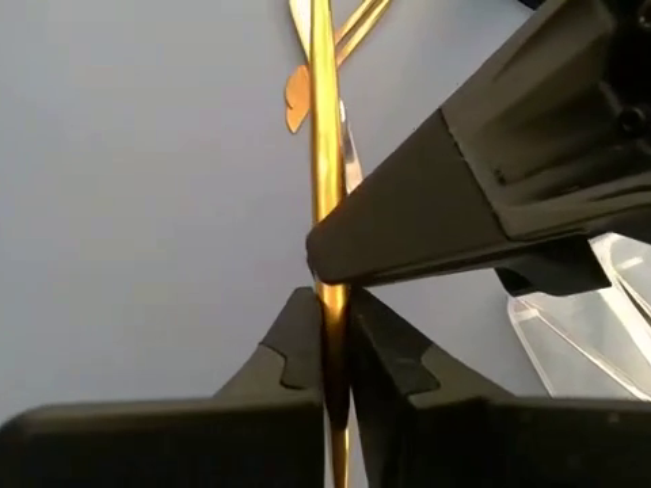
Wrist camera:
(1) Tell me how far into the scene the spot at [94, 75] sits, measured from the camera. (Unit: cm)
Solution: Estimated at 26.7 centimetres.
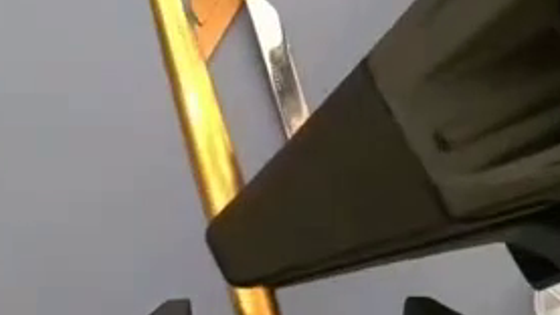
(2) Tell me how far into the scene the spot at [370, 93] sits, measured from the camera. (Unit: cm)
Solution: Estimated at 10.7 centimetres.
